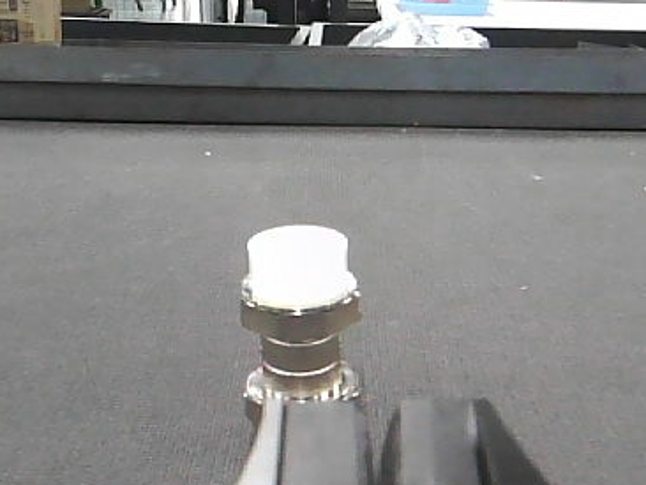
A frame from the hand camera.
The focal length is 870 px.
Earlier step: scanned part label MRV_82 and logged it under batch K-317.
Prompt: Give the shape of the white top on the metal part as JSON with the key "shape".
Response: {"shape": "cylinder"}

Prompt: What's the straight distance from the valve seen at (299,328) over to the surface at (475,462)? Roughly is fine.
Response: 26 centimetres

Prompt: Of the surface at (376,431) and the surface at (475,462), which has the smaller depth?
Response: The surface at (475,462)

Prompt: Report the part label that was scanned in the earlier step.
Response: MRV_82

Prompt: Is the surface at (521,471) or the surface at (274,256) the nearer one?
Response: The surface at (521,471)

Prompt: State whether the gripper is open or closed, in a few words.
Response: Nearly closed

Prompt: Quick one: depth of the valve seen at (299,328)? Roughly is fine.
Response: 35 centimetres

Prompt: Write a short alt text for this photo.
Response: Metal fitting with white top near gripper

